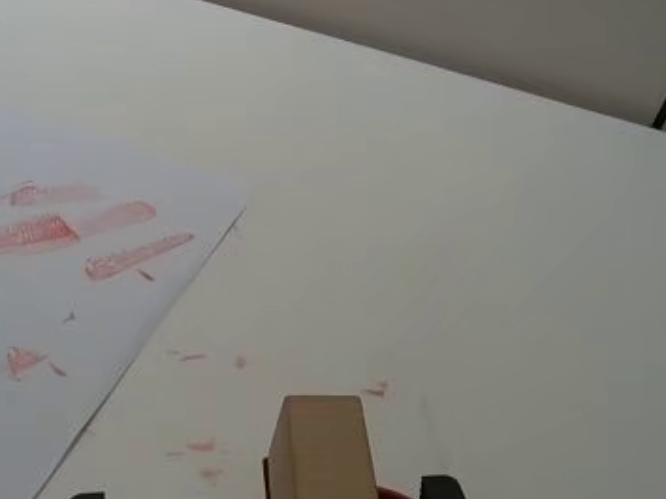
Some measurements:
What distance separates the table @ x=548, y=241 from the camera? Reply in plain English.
The estimated depth of the table @ x=548, y=241 from the camera is 30.1 centimetres.

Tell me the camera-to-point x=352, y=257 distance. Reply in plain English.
The estimated depth of point x=352, y=257 from the camera is 28.2 centimetres.

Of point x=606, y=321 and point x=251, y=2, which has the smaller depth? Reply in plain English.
Between point x=606, y=321 and point x=251, y=2, the lens is nearest to point x=606, y=321.

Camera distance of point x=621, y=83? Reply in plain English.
The camera is separated from point x=621, y=83 by 37.2 centimetres.

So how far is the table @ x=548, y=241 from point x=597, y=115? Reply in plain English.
The actual distance between the table @ x=548, y=241 and point x=597, y=115 is close to 9.6 centimetres.

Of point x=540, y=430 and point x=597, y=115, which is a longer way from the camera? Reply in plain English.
Measured from the camera, the farther of point x=540, y=430 and point x=597, y=115 is point x=597, y=115.

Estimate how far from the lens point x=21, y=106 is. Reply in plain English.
The z-distance from the camera to point x=21, y=106 is 32.0 centimetres.

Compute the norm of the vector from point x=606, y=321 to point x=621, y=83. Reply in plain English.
The real-world distance between point x=606, y=321 and point x=621, y=83 is approximately 14.5 centimetres.

